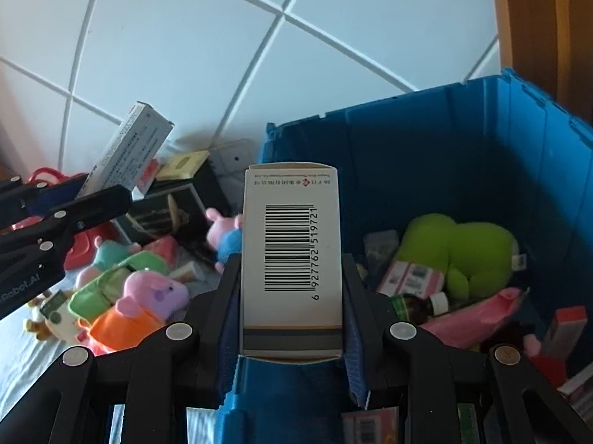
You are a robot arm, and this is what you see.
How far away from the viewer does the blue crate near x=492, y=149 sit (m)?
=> Close to 0.496 metres.
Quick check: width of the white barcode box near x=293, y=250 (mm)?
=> Somewhere near 29 millimetres.
